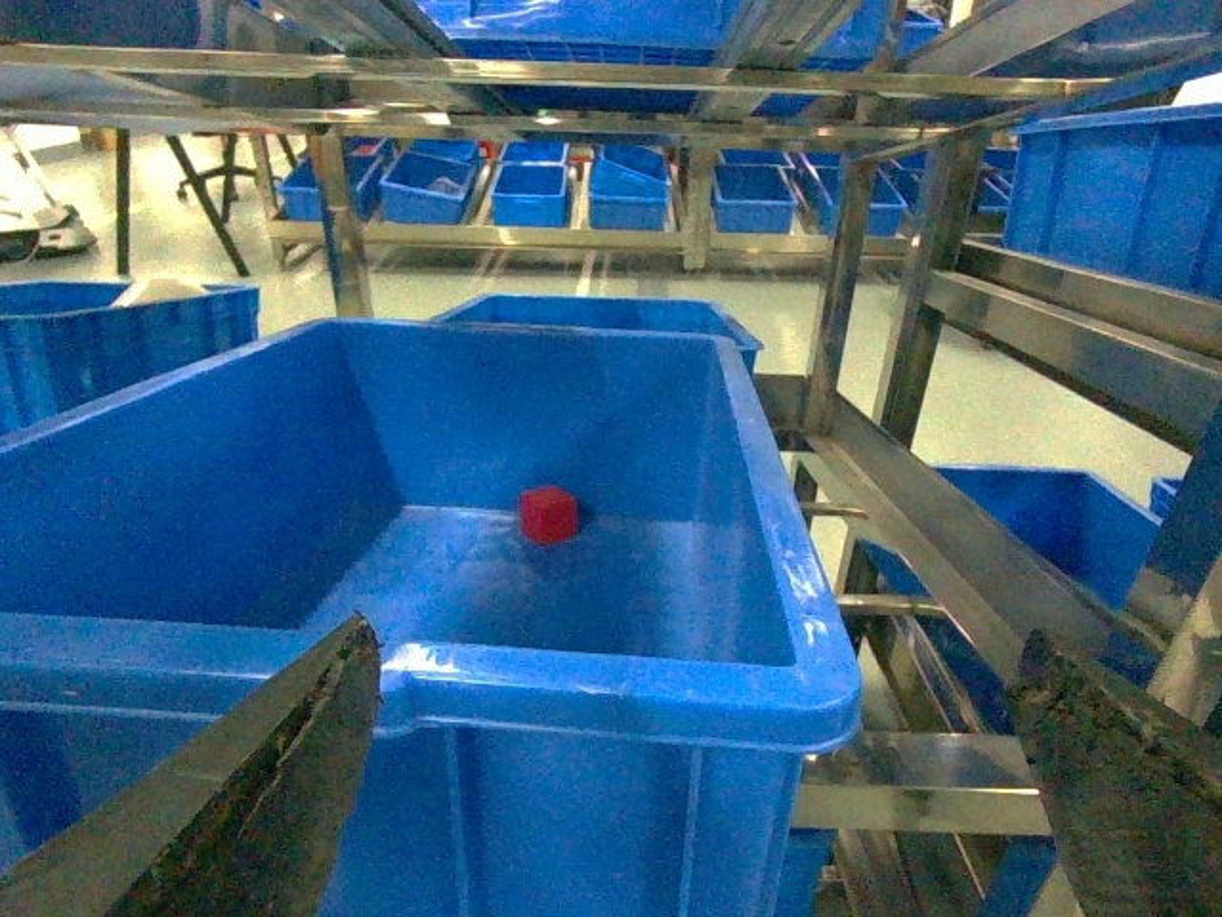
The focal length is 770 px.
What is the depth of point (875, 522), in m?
0.799
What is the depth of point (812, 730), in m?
0.193
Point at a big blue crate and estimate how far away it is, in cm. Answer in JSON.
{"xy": [608, 698], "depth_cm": 19.3}
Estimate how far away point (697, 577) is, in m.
0.589
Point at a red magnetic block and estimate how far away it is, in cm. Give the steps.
Position in the image: (548, 507)
Endpoints: (520, 514), (577, 514)
Size in the image = 577 - 520 = 57 px
Physical size ~ 4.9 cm
Depth = focal length * physical size / size in the image = 770 * 4.9 / 57 = 66.2 cm
